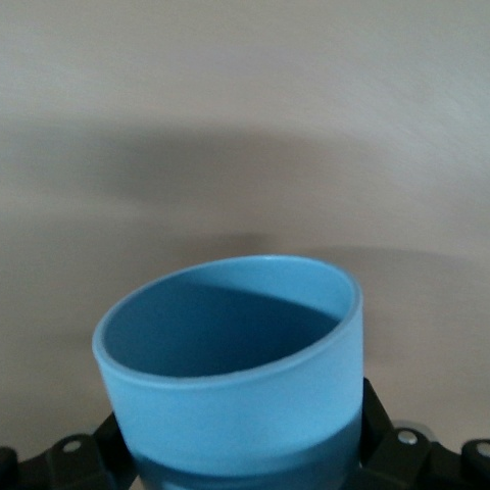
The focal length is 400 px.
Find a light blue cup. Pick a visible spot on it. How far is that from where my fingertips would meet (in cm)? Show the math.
Where the fingertips would meet: at (255, 390), depth ≈ 16.4 cm
Light blue cup: at (230, 361), depth ≈ 15.1 cm
Forward = object depth − fingertip depth = 15.1 − 16.4 = -1.3 cm
Right of the fingertips ≈ -0.9 cm
Down from the fingertips ≈ -1.6 cm
Straight-line distance = √(forward² + right² + down²) = √((-1.3)² + (-0.9)² + (-1.6)²) = 2.2 cm
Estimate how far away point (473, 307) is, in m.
0.188
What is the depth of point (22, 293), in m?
0.206
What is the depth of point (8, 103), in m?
0.179
